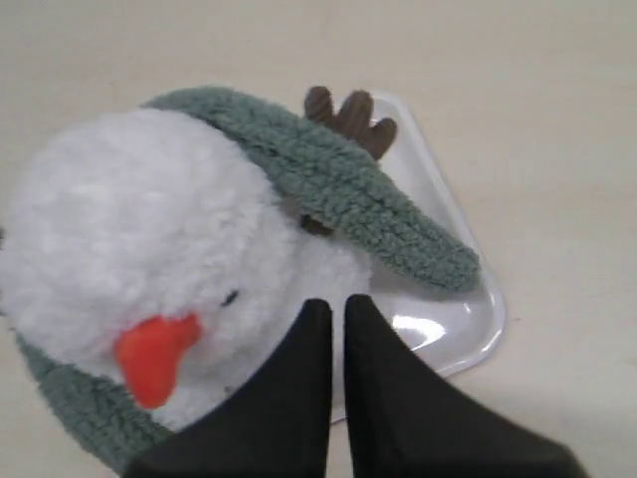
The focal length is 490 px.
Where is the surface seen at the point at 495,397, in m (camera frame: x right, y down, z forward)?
(0.097, 0.098, 0.270)

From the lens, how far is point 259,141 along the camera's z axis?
0.627 feet

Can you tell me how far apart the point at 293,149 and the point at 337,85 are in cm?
19.2

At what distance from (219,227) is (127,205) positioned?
0.031 metres

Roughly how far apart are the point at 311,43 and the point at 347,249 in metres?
0.211

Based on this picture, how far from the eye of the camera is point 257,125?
0.192 metres

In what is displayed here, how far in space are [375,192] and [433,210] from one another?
126 millimetres

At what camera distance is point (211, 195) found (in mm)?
170

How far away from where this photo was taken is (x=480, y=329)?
28.3cm

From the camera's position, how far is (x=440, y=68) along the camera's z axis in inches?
13.68

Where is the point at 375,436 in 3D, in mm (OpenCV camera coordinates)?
(7, 27, 61)

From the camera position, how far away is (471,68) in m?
0.340

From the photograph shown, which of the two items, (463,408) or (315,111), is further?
(315,111)

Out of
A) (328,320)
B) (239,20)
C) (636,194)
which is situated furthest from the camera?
(239,20)

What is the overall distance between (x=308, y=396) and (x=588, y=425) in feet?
0.792

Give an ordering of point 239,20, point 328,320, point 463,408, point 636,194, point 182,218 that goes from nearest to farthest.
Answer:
point 463,408, point 328,320, point 182,218, point 636,194, point 239,20

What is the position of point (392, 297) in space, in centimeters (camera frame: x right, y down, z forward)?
(4.7, 4.8, 30.4)

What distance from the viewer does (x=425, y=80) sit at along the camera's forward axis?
1.142ft

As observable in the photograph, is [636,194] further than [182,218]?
Yes

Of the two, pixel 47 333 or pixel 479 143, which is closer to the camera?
pixel 47 333

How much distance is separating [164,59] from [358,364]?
1.326 feet

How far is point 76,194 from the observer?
0.514ft

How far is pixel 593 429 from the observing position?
9.92 inches
